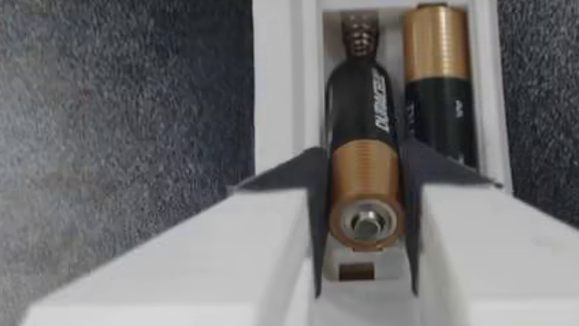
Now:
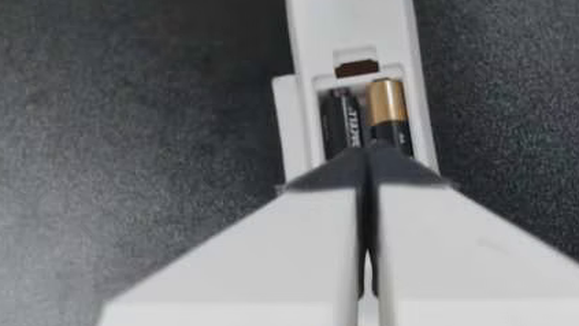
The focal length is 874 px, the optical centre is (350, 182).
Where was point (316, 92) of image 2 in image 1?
[322, 12]
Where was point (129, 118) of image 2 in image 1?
[15, 5]
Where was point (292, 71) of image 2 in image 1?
out of view
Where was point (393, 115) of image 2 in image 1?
[444, 70]
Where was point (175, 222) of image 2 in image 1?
[67, 187]
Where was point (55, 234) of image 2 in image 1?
out of view
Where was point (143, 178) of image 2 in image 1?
[24, 107]
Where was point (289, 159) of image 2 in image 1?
[262, 110]
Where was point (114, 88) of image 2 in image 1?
out of view
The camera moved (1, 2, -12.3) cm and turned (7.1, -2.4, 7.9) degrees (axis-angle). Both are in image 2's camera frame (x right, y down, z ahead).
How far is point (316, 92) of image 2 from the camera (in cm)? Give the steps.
Match in image 1: (322, 12)
Lens distortion: small
Corrected for the turn = (322, 12) rotated by (-7.1, 2.4, -7.9) degrees = (343, 125)
Parallax in y = 125 − 92 = 33 px
Pixels from centre = 125 − 182 = -57 px
Depth = (focal length × move down − pixels from centre × move ahead) ÷ parallax = (874 × 2 − (-57) × (-12.3)) ÷ 33 = (1748 − 701.1) ÷ 33 = 1046.9 ÷ 33 = 31.7 cm
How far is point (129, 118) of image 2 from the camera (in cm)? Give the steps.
Match in image 1: (15, 5)
Lens distortion: small
Corrected for the turn = (15, 5) rotated by (-7.1, 2.4, -7.9) degrees = (47, 161)
Parallax in x = 47 − 129 = -82 px
Pixels from centre = 47 − 350 = -303 px
Depth = (focal length × move right − pixels from centre × move ahead) ÷ parallax = (874 × 1 − (-303) × (-12.3)) ÷ (-82) = (874 − 3726.9) ÷ (-82) = -2852.9 ÷ (-82) = 34.8 cm
